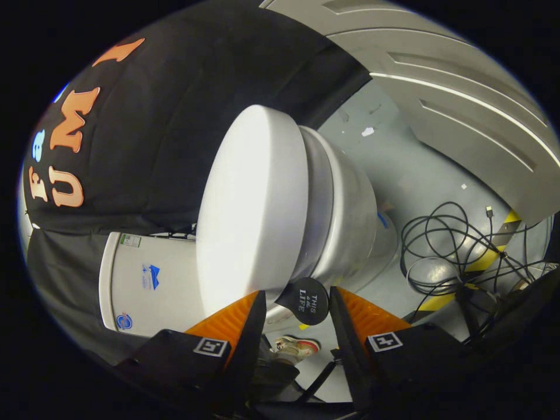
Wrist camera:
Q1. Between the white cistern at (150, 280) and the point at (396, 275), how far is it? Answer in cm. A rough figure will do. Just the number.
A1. 67

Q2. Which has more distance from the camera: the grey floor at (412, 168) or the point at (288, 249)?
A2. grey floor at (412, 168)

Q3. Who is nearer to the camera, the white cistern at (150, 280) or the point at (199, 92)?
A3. white cistern at (150, 280)

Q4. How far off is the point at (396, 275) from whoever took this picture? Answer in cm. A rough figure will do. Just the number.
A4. 43

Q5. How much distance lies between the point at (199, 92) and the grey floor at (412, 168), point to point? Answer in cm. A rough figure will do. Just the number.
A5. 88

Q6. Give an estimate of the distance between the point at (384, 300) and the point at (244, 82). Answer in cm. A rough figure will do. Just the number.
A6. 106

